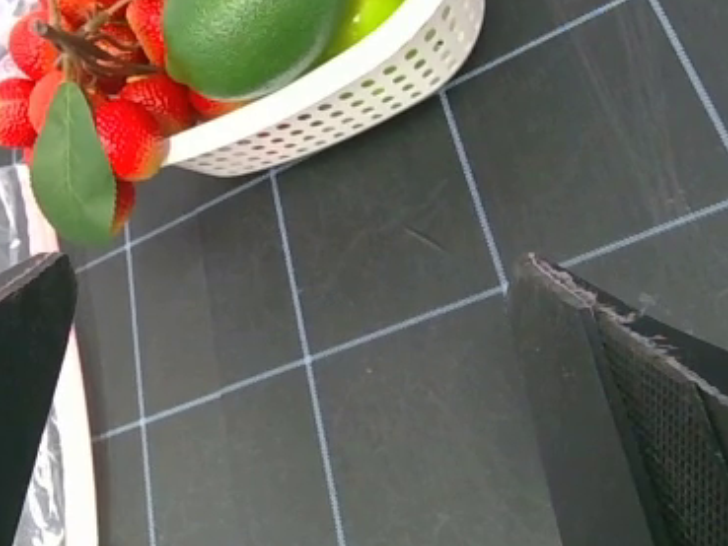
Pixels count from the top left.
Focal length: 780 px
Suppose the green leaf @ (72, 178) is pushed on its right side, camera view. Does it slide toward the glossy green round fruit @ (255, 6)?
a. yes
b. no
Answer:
b.
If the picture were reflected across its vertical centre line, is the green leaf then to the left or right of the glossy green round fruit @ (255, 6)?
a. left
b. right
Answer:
b.
